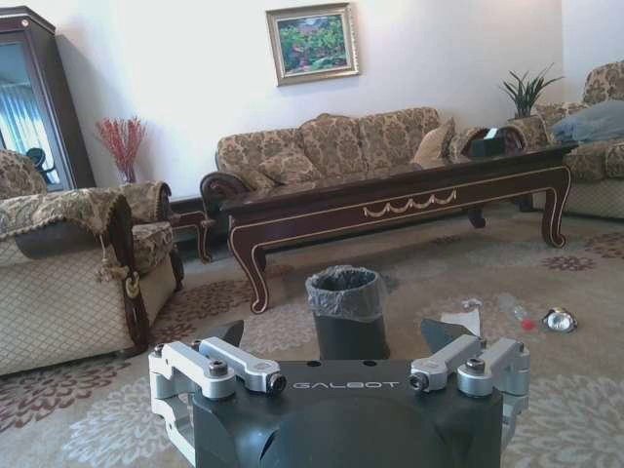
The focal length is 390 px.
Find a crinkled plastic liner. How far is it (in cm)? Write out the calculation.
Position in the image: (358, 299)
Endpoints: (306, 286), (384, 297)
Span in the image = √((384 - 306)² + (297 - 286)²) = 79 px
True span ≈ 23.1 cm
Distance = focal length × true span / span in the image = 390 × 23.1 / 79 = 114.0 cm
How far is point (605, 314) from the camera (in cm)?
121.5
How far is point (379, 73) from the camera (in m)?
3.665
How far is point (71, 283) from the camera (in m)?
1.388
